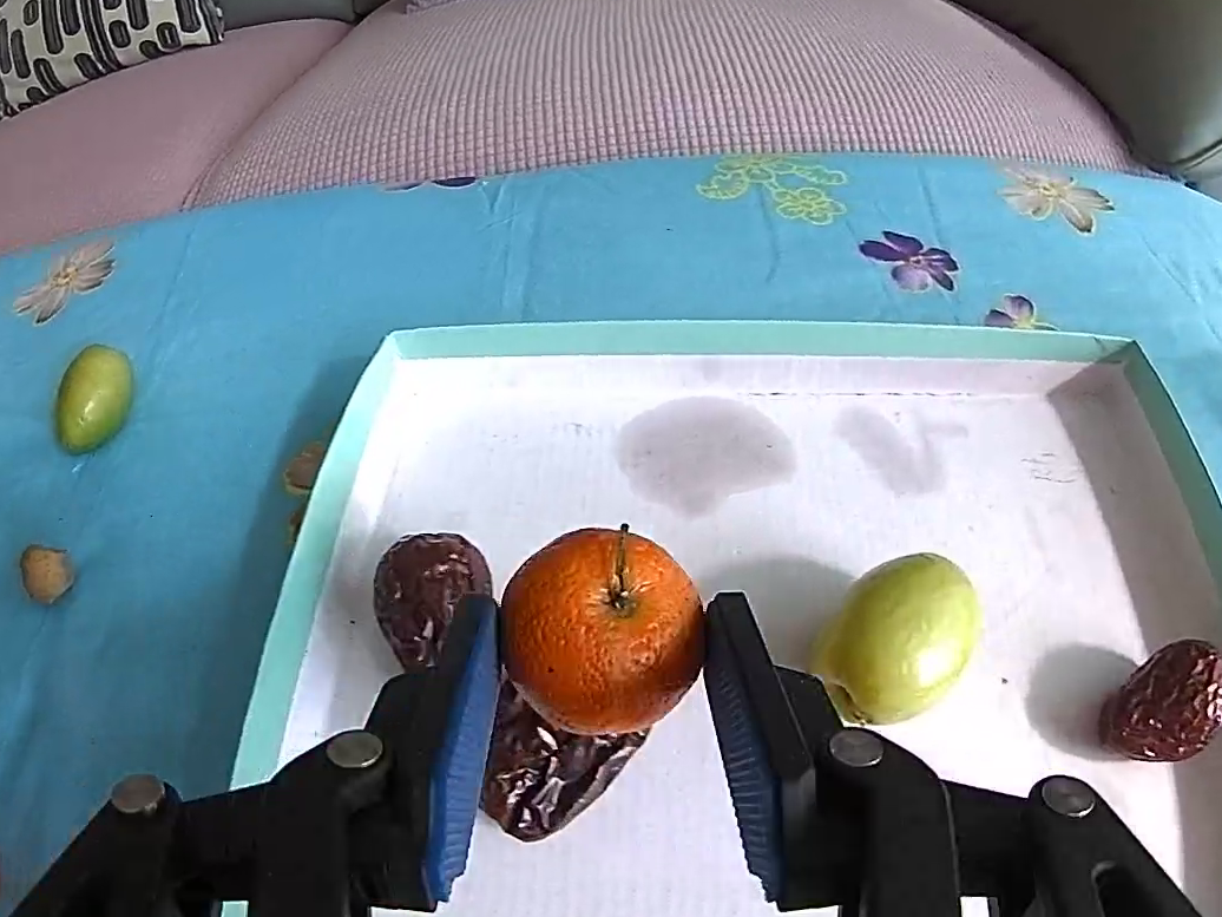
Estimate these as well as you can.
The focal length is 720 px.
### With x counting up from the image's left edge, would assigning the orange at pixel (600, 620)'s x to the green fruit at pixel (902, 636) by mistake give an x that is too small or too large?
[A] too large
[B] too small
B

### Is the strip of image to the left of the green fruit at pixel (902, 636) narrower than the strip to its right?
[A] yes
[B] no
B

### Were the two exactly the same model, which would appear tinier in this gripper's view, the orange at pixel (600, 620) or the green fruit at pixel (902, 636)?
[A] the orange
[B] the green fruit
B

